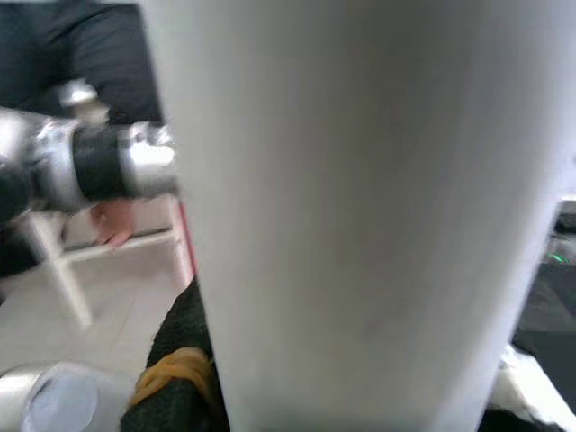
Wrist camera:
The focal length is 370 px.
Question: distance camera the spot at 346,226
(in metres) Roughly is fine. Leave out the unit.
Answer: 0.05

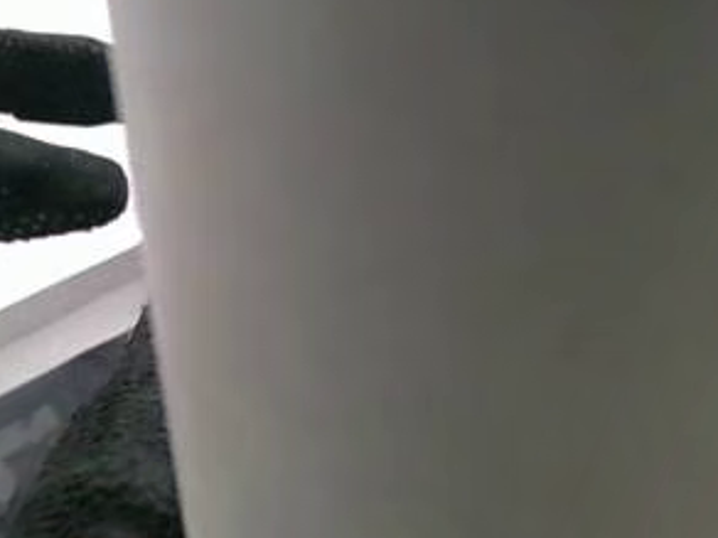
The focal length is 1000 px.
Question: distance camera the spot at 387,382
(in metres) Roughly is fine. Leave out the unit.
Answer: 0.05

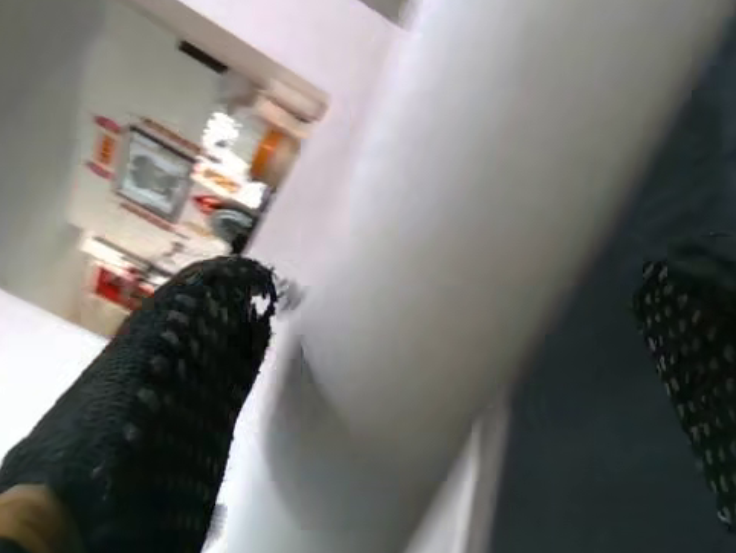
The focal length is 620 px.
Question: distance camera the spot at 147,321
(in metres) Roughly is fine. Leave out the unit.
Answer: 0.07

